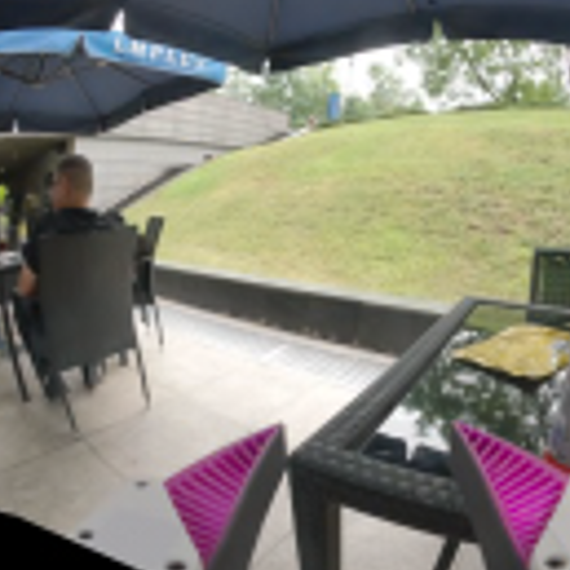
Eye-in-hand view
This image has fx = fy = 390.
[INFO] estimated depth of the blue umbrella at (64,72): 2.78 meters
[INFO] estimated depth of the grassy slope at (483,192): 3.60 meters
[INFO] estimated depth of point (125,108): 3.41 meters
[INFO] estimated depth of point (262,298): 2.96 meters
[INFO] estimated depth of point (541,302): 0.99 meters
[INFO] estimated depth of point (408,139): 4.98 meters
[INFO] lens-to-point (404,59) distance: 5.01 meters
